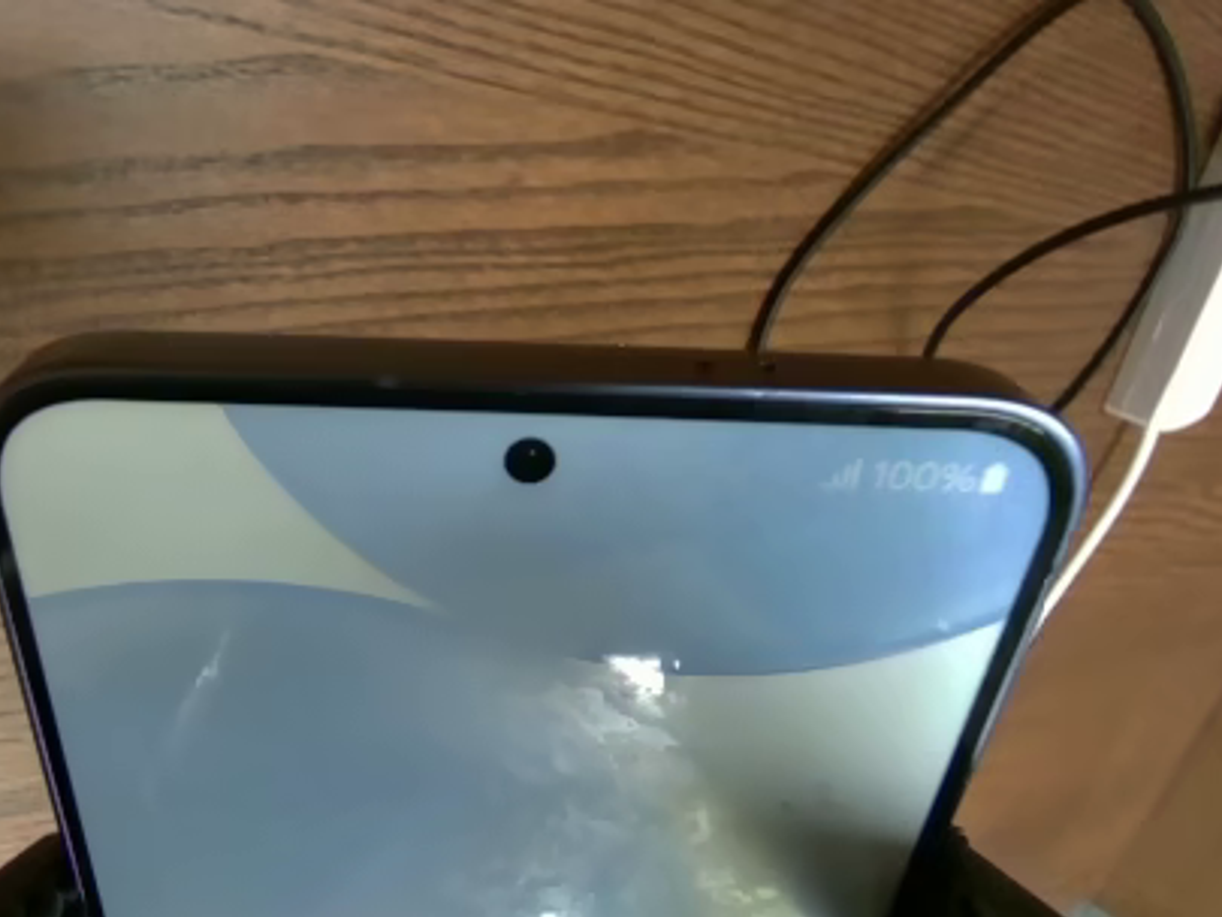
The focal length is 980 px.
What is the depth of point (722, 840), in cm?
8.0
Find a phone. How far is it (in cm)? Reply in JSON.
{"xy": [514, 653], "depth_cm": 7.0}
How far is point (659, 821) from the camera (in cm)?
7.9
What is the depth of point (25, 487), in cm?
6.4
